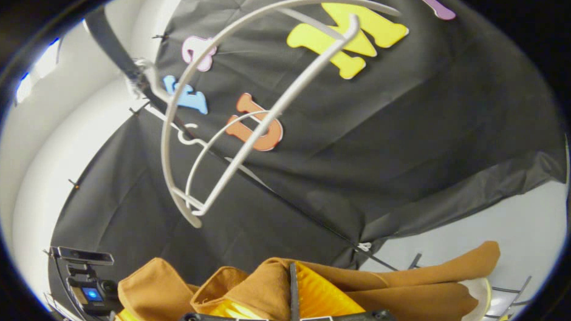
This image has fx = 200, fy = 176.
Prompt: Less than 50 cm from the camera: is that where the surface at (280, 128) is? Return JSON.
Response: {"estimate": false}

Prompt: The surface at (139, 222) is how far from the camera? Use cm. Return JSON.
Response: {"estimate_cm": 96.9}

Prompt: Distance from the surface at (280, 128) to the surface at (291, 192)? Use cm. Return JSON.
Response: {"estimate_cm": 43.2}

